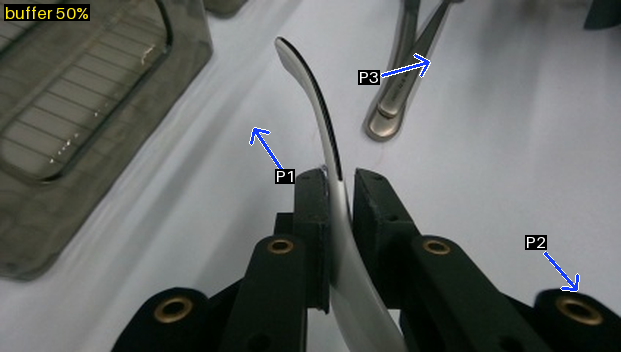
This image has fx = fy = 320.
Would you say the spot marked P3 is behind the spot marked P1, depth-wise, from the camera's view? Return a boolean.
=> True
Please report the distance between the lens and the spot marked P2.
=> It's 153mm away.
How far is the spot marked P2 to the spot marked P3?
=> About 150mm apart.
